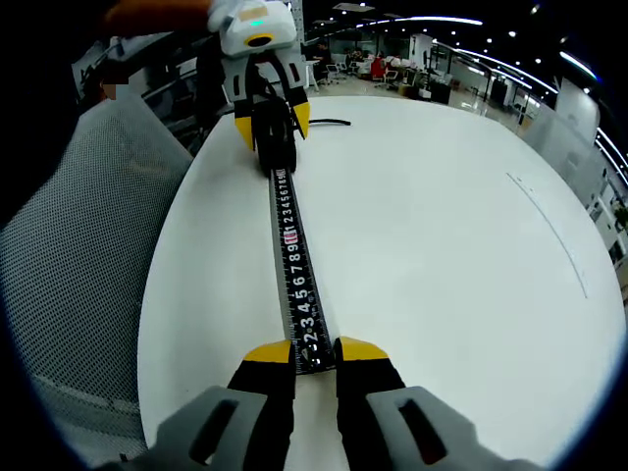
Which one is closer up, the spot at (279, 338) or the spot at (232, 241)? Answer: The spot at (279, 338) is closer.
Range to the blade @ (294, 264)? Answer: Somewhere near 15.0 cm.
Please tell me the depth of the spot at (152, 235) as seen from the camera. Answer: Close to 20.5 cm.
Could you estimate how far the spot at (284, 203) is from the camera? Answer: It's roughly 19.3 cm from the lens.
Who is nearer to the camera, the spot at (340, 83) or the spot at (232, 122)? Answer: The spot at (232, 122) is nearer.
